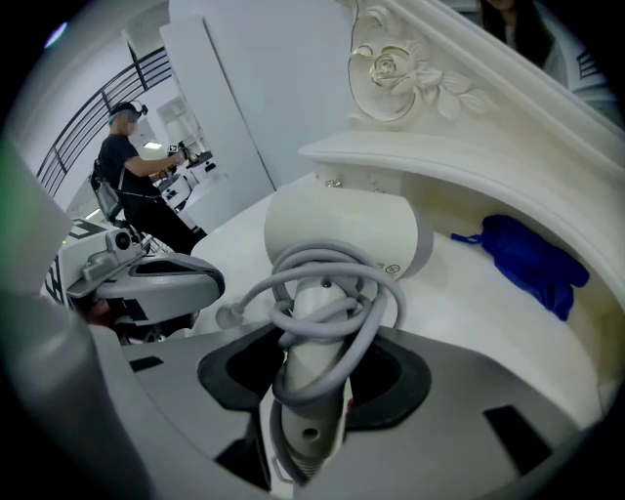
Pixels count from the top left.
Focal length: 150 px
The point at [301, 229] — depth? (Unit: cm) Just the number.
9.2
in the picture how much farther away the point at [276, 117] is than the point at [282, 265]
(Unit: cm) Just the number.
34.2
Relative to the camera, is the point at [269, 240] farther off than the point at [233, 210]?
no
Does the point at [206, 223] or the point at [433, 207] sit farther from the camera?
point at [206, 223]
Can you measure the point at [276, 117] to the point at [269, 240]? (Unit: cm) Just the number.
59.8
